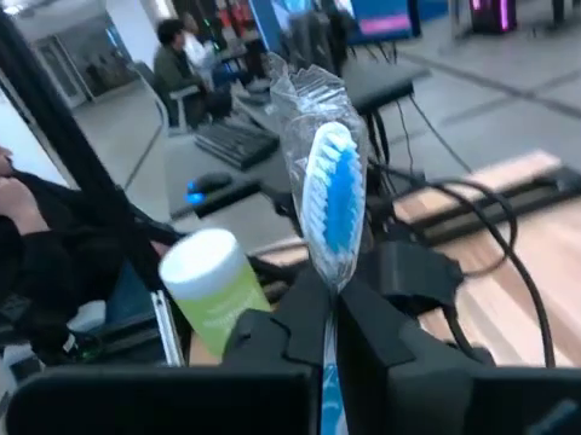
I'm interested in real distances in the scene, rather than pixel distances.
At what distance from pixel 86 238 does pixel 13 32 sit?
80.4 cm

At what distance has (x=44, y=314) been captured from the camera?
2.296 ft

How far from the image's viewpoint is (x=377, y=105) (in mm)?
1056

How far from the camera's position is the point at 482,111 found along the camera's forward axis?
9.981 ft

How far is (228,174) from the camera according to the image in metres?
1.058

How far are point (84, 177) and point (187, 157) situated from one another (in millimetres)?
788

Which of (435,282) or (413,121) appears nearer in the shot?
(435,282)

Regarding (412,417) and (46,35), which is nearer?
(412,417)

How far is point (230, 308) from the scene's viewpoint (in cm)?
49.2

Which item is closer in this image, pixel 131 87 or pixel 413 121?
pixel 413 121

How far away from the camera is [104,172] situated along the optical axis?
55.5 centimetres

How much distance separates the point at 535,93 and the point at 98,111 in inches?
191.21

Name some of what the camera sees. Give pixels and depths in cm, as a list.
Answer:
- wrapped blue-and-white toothbrush (332,199): 9.0 cm

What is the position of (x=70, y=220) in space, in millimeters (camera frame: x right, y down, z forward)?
(-668, 9, 1188)

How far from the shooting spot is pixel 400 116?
345.1cm

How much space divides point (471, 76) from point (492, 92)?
0.539 meters

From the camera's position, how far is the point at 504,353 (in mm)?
487

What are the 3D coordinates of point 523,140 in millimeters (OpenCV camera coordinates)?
(1493, -493, 2510)
